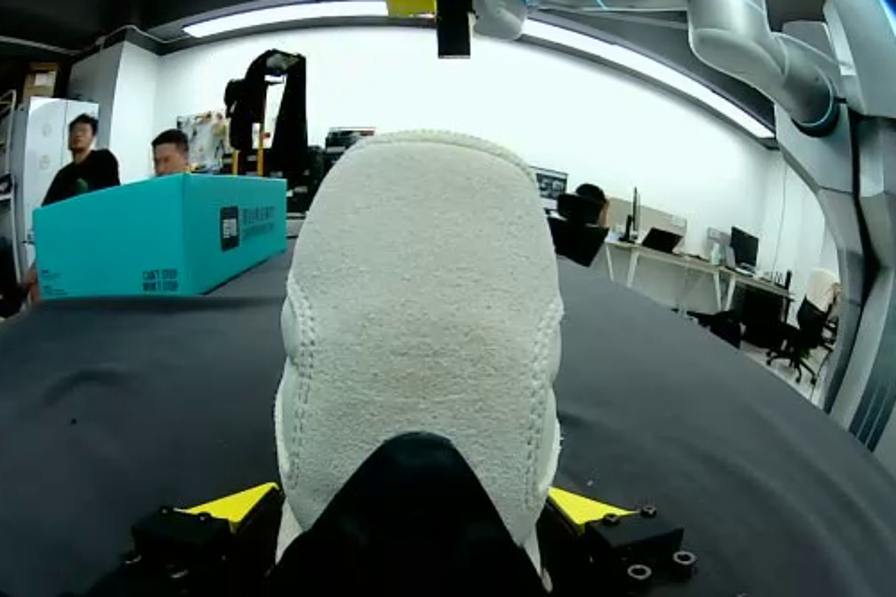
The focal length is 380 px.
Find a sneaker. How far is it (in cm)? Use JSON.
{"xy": [424, 322], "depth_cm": 7.4}
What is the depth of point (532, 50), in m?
2.417
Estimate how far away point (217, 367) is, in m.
0.230
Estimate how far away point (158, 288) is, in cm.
34.8
